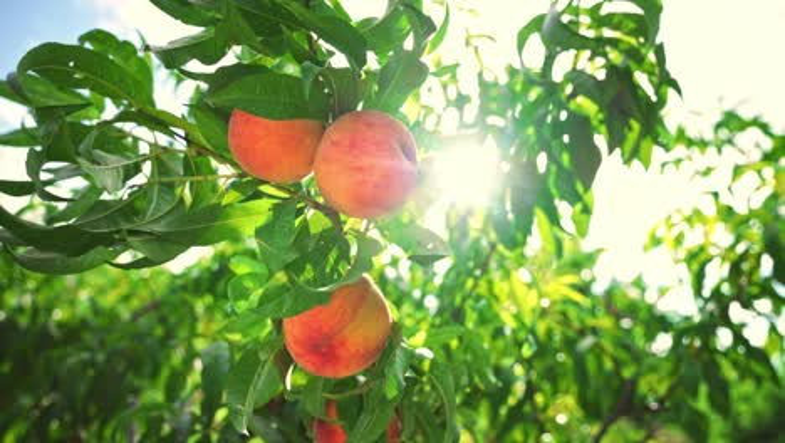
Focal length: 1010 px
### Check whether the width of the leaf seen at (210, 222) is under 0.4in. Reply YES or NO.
NO.

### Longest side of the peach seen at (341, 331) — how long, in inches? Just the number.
2.9

